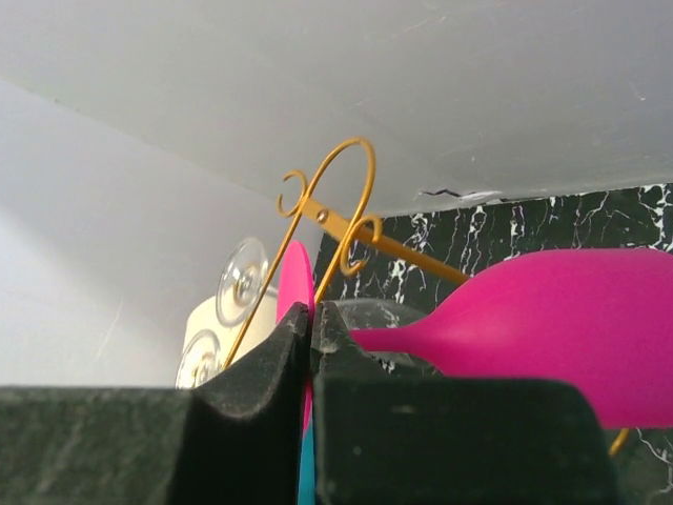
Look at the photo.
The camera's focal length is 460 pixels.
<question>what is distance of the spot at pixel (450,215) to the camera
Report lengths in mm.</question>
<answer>670 millimeters.</answer>
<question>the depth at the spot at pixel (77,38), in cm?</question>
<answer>53.0 centimeters.</answer>
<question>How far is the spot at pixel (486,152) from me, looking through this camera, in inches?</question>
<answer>20.4 inches.</answer>
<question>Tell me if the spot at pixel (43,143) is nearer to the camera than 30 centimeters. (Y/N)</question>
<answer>N.</answer>
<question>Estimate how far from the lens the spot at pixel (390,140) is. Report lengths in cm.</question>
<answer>55.9 centimeters.</answer>
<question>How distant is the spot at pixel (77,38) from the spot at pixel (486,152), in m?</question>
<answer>0.493 meters.</answer>
